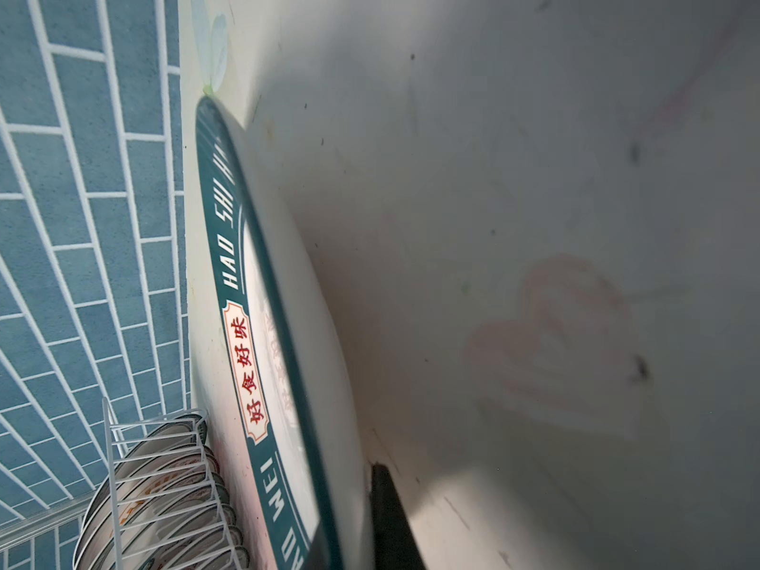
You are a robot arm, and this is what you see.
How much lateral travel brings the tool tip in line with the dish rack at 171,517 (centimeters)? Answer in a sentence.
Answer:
The left-right offset of the dish rack at 171,517 with respect to the end effector is 19.9 centimeters left.
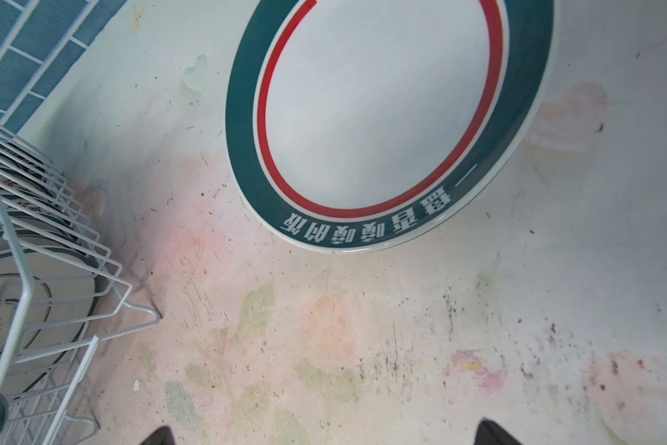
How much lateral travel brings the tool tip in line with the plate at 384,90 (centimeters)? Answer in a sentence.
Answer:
The left-right offset of the plate at 384,90 with respect to the end effector is 4.5 centimeters right.
